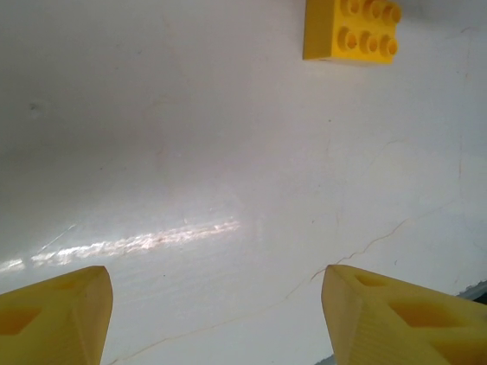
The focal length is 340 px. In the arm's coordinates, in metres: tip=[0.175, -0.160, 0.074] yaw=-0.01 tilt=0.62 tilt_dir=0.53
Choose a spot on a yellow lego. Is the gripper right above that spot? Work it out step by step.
Yellow lego: pixel (351, 25)
Where the gripper would land: (142, 222)
Gap right in the picture ≈ 0.099 m
Gap up in the picture ≈ 0.086 m
Picture right, in the arm's axes = (cos(yaw), sin(yaw)) = (cos(-0.01), sin(-0.01)) = (1.000, -0.010)
Picture up, in the arm's axes = (-sin(yaw), cos(yaw)) = (0.010, 1.000)
Move = gap right * picture right + gap up * picture up = 0.099 * (1.000, -0.010) + 0.086 * (0.010, 1.000) = (0.100, 0.085) m
New position = tip + move = (0.175, -0.160) + (0.100, 0.085) = (0.275, -0.075) m
Distance to move = sqrt(0.100^2 + 0.085^2) = 0.131 m
Lined up (within 0.02 m)? 0.131 >= 0.02, so no
